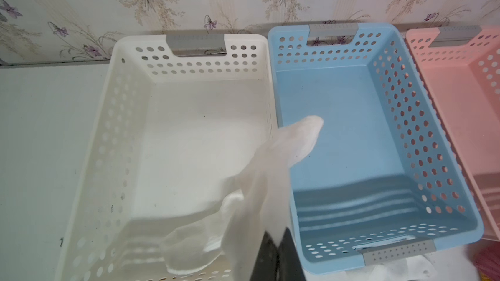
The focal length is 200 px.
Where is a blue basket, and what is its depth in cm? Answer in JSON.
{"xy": [383, 203], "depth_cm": 29.8}
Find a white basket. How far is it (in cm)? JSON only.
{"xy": [186, 119], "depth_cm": 32.2}
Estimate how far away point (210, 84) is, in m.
0.35
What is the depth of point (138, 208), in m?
0.27
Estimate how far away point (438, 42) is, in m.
0.34
